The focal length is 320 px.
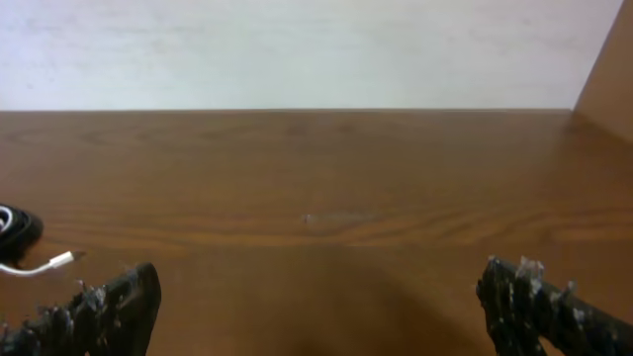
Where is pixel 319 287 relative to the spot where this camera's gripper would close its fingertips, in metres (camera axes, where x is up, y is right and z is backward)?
(-0.063, 0.006, -0.190)

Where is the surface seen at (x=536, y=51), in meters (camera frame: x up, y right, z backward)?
(0.223, 0.398, -0.567)

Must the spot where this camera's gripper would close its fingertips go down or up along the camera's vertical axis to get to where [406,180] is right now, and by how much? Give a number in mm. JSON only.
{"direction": "up", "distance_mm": 30}

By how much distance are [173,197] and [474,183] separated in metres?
0.383

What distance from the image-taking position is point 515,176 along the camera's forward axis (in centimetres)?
43.9

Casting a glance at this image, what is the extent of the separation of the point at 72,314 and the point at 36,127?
0.630 meters

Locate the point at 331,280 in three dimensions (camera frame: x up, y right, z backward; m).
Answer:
(-0.094, 0.016, -0.291)

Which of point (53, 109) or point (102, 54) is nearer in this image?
point (102, 54)

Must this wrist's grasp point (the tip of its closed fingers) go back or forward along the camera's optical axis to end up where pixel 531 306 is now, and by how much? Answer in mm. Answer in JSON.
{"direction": "back", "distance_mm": 21}

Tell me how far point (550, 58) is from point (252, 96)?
1.784 ft

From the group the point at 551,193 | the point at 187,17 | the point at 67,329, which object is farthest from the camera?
the point at 187,17

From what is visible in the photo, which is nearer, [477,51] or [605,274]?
[605,274]

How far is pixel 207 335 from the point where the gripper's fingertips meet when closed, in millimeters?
194

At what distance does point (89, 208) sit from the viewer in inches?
14.42

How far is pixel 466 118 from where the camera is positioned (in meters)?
0.596

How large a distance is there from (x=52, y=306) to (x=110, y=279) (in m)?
0.043

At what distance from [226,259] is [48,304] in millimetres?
146

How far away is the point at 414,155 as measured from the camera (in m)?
0.479

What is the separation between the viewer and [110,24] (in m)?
0.507

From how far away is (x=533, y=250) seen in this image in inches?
12.77

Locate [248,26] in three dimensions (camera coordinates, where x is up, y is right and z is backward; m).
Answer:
(0.244, -0.105, -0.519)

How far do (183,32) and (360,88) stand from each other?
12.35 inches

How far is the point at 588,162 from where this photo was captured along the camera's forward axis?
0.472 m

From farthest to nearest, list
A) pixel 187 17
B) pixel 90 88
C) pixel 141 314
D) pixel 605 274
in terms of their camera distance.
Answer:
pixel 90 88 → pixel 187 17 → pixel 605 274 → pixel 141 314

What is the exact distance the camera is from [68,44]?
521 mm

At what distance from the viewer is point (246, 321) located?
25.6 cm

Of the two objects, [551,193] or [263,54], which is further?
[263,54]
